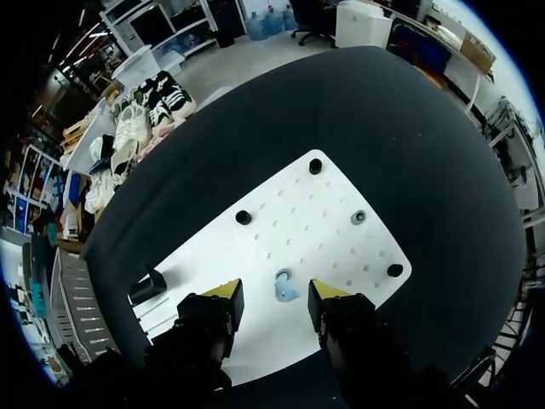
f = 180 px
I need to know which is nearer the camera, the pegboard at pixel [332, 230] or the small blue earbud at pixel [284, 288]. The small blue earbud
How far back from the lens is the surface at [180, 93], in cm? Approx. 51.2 centimeters
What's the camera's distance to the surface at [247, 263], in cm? Approx. 15.3 centimeters
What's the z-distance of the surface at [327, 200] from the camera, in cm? Approx. 15.7 centimeters
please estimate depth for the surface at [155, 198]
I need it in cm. Approx. 19.5 centimeters
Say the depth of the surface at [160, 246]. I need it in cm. Approx. 17.8 centimeters
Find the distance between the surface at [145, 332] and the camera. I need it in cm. Approx. 15.0 centimeters
